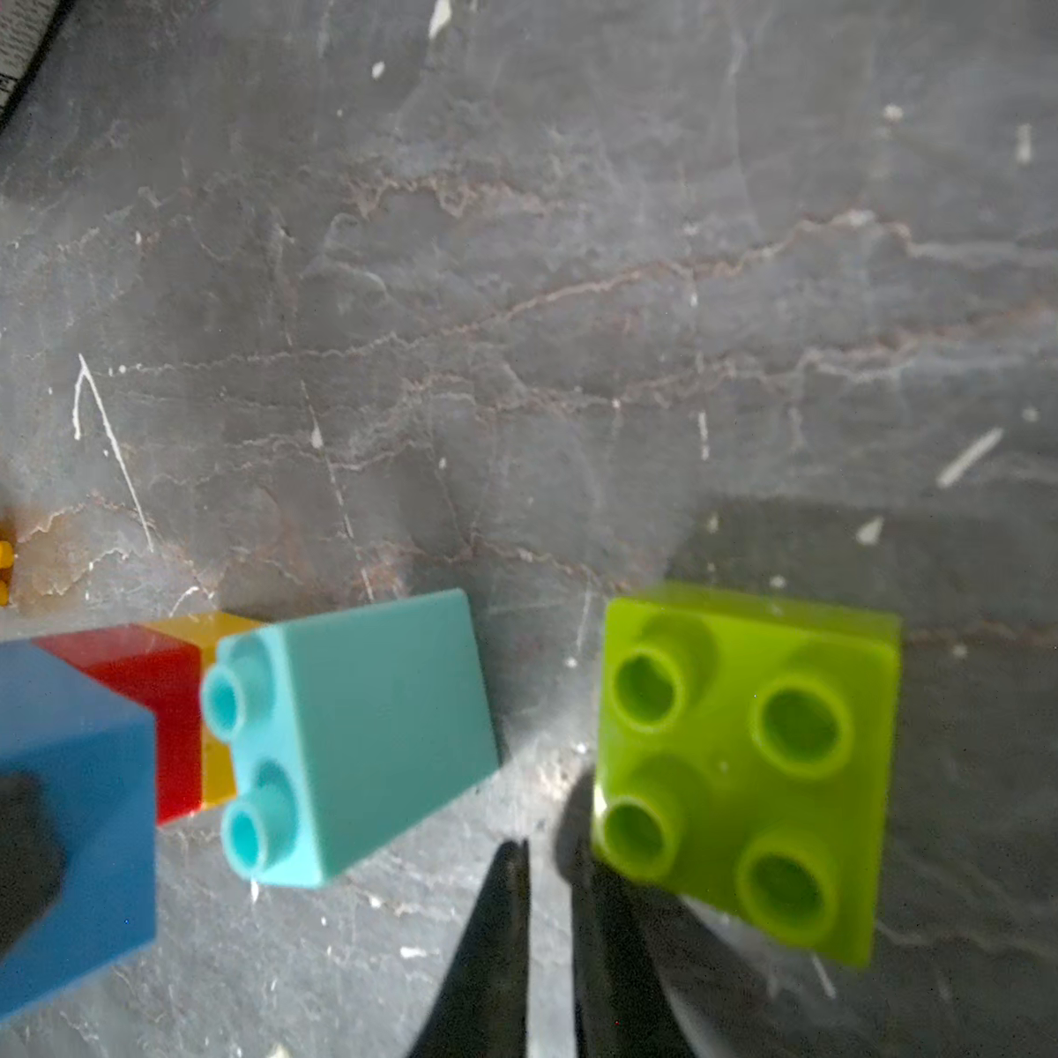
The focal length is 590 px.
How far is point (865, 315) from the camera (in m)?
0.073
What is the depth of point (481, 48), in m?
0.102
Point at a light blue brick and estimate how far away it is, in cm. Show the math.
Pixel: (345, 703)
Opposite edges: (234, 766), (490, 718)
Size in pixels = sqrt((490 - 234)^2 + (766 - 718)^2) = 260 px
Actual size: about 3.9 cm
Depth = focal length * actual size / size in pixels = 590 * 3.9 / 260 = 8.8 cm
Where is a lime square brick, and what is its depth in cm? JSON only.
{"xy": [750, 689], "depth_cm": 6.2}
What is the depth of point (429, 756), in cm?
9.4
